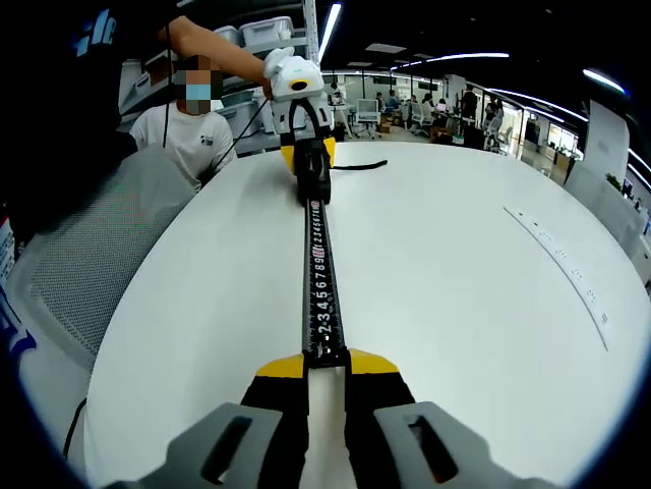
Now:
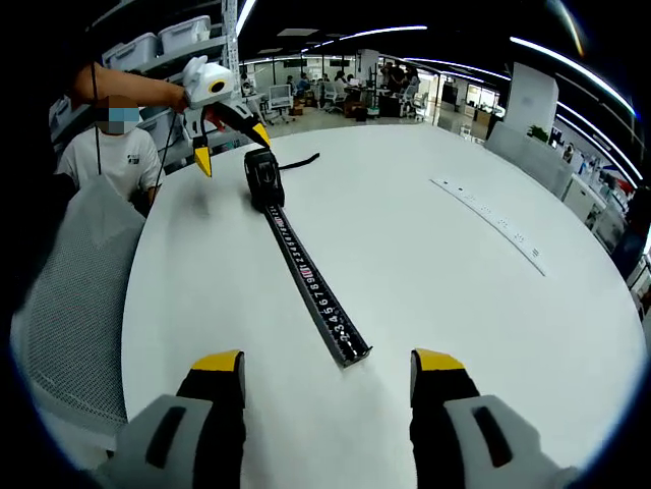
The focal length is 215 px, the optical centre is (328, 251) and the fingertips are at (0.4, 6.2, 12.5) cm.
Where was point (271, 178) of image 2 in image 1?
[316, 168]
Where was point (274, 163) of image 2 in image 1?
[323, 153]
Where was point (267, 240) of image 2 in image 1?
[297, 231]
